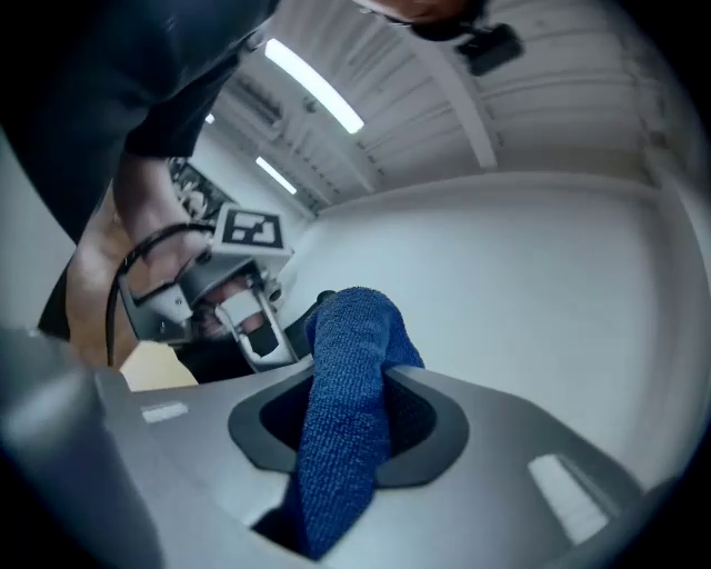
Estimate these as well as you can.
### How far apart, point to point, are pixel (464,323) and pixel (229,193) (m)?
around 4.751 m

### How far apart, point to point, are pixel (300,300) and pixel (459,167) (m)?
around 2.280 m

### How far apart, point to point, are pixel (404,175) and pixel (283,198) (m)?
around 3.149 m

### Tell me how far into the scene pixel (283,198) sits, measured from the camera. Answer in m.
around 3.778 m

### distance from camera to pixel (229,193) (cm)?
around 311.6 cm

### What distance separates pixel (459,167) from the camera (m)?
around 1.218 m

